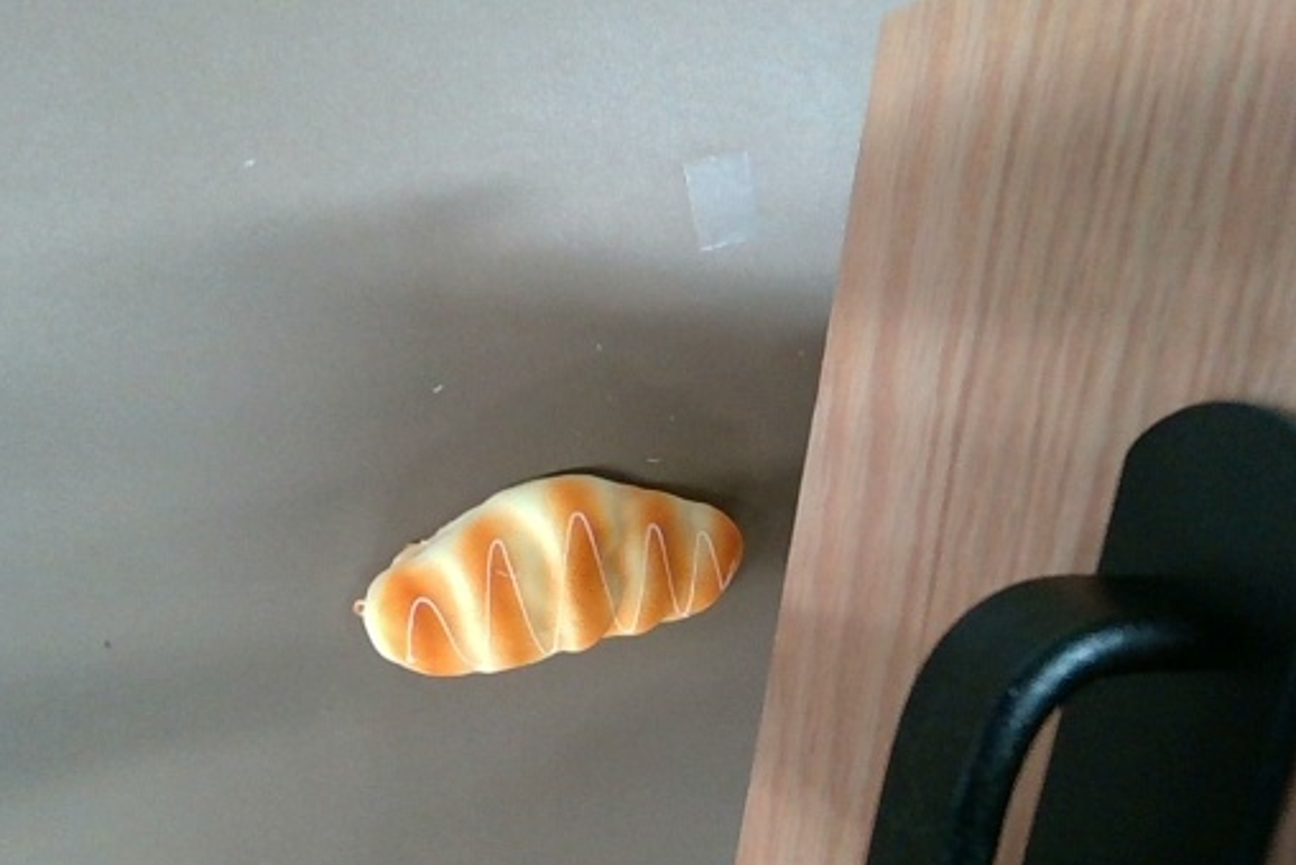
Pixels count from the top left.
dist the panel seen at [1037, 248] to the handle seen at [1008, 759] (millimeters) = 73
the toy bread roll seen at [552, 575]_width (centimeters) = 6
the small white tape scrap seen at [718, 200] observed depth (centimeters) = 35
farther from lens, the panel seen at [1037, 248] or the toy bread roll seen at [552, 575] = toy bread roll
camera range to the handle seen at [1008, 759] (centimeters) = 10
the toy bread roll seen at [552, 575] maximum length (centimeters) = 13
